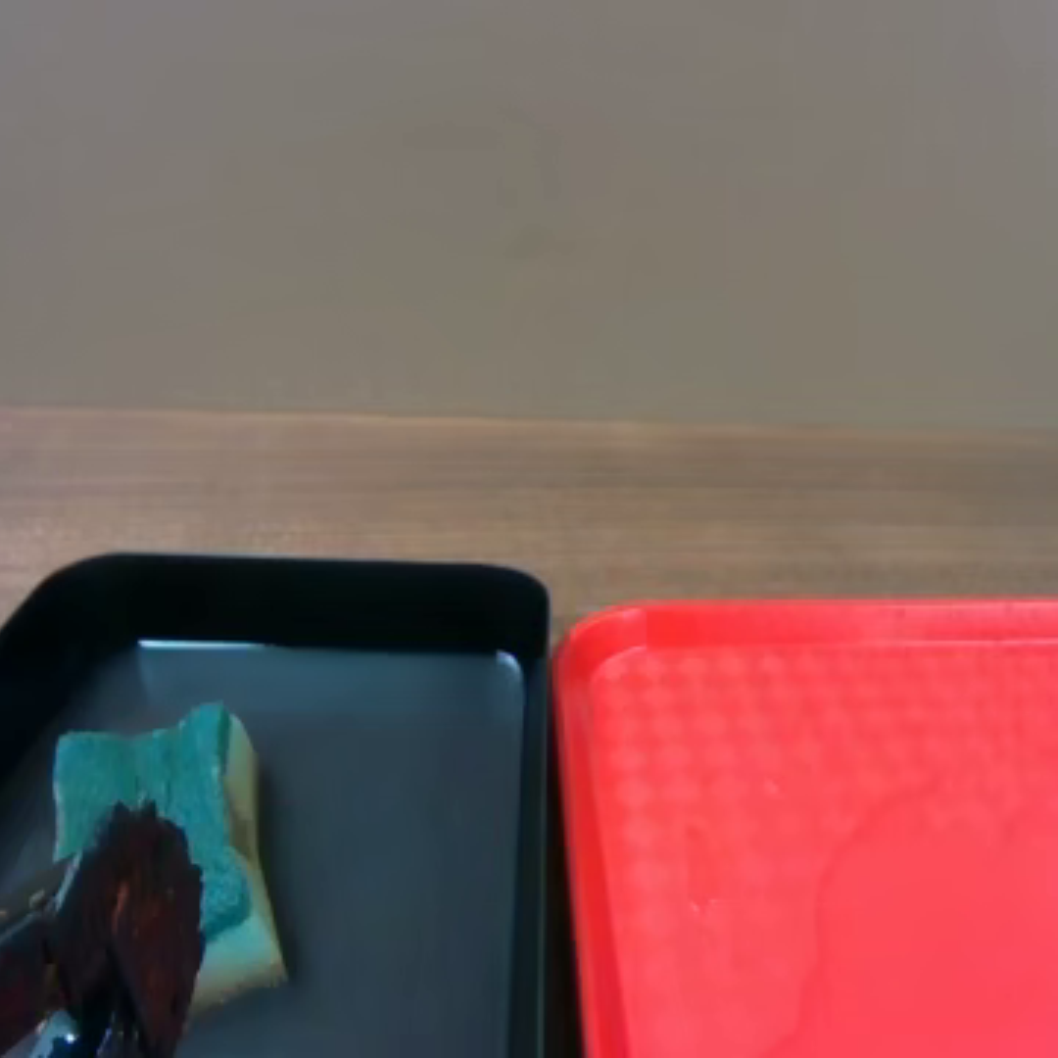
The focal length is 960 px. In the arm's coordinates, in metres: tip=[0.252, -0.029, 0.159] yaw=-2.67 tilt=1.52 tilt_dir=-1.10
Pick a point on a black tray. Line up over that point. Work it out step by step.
Black tray: at (371, 659)
Going straight down, the gripper lands: below the picture
Offset right in the picture ~ -0.104 m
Offset up in the picture ~ 0.239 m
Picture right, in the arm's axes = (cos(yaw), sin(yaw)) = (cos(-2.67), sin(-2.67)) = (-0.891, -0.454)
Picture up, in the arm's axes = (-sin(yaw), cos(yaw)) = (0.454, -0.891)
Move = offset right * picture right + offset up * picture up = -0.104 * (-0.891, -0.454) + 0.239 * (0.454, -0.891) = (0.201, -0.166) m
New position = tip + move = (0.252, -0.029) + (0.201, -0.166) = (0.453, -0.195) m
Distance to move = sqrt(0.201**2 + (-0.166)**2) = 0.261 m
Already lined up (within 0.02 m)? 0.261 >= 0.02, so no
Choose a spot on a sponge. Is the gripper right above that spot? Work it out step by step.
Sponge: at (183, 768)
Going straight down, the gripper lands: below the picture
Offset right in the picture ~ -0.132 m
Offset up in the picture ~ 0.145 m
Picture right, in the arm's axes = (cos(yaw), sin(yaw)) = (cos(-2.67), sin(-2.67)) = (-0.891, -0.454)
Picture up, in the arm's axes = (-sin(yaw), cos(yaw)) = (0.454, -0.891)
Move = offset right * picture right + offset up * picture up = -0.132 * (-0.891, -0.454) + 0.145 * (0.454, -0.891) = (0.183, -0.069) m
New position = tip + move = (0.252, -0.029) + (0.183, -0.069) = (0.435, -0.098) m
Distance to move = sqrt(0.183**2 + (-0.069)**2) = 0.196 m
Lined up (within 0.02 m)? 0.196 >= 0.02, so no
